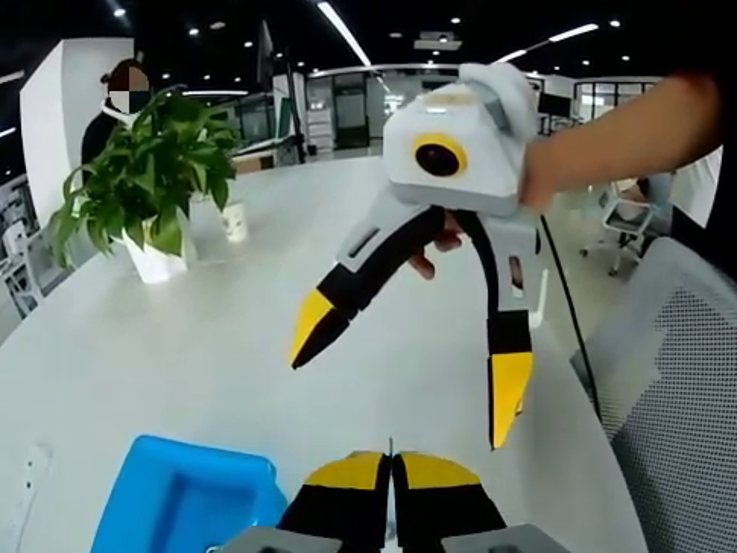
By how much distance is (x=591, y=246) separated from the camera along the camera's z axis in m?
2.240

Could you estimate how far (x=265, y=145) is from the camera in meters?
1.652

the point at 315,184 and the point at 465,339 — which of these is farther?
the point at 315,184

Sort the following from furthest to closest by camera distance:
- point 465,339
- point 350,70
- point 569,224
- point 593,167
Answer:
1. point 350,70
2. point 569,224
3. point 465,339
4. point 593,167

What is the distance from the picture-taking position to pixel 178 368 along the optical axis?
313mm

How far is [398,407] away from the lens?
25.2 centimetres

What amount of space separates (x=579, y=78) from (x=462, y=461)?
7061 millimetres

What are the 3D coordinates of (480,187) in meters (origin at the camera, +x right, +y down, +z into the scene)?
(0.057, -0.047, 0.156)

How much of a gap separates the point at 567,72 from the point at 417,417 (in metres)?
6.894

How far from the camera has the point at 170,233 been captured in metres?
0.436

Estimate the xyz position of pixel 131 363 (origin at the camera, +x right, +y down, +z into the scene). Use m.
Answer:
(-0.312, 0.103, 0.323)

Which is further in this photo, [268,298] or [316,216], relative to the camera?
[316,216]

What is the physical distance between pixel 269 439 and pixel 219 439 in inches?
1.92

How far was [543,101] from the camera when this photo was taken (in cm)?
386.9

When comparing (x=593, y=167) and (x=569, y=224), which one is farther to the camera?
(x=569, y=224)

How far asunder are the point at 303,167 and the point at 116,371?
52.24 inches

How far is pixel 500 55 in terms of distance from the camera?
4513 mm

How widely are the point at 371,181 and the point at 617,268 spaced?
6.652 feet

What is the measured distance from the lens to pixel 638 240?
184.5cm

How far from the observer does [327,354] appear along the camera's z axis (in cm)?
32.1

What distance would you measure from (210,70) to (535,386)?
610.3cm

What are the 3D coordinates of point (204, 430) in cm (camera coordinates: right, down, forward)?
(-15.1, 13.4, 23.8)

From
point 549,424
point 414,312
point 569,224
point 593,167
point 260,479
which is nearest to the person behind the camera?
point 260,479
